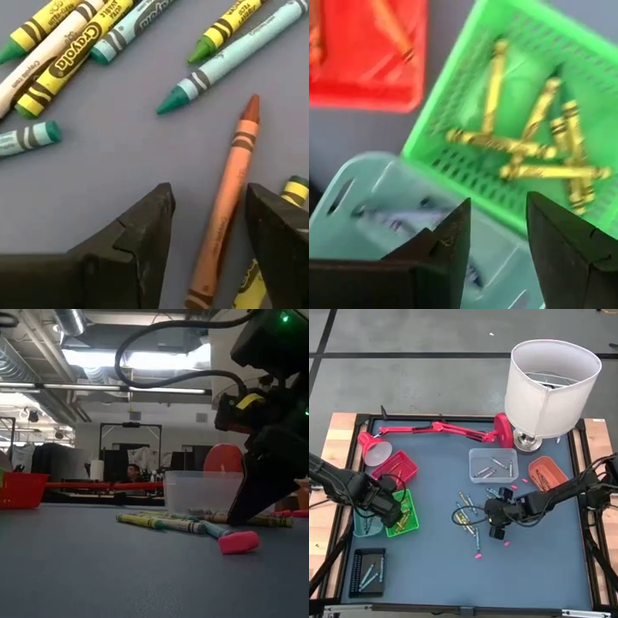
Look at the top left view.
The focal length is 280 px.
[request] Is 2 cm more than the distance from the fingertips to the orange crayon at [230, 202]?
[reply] yes
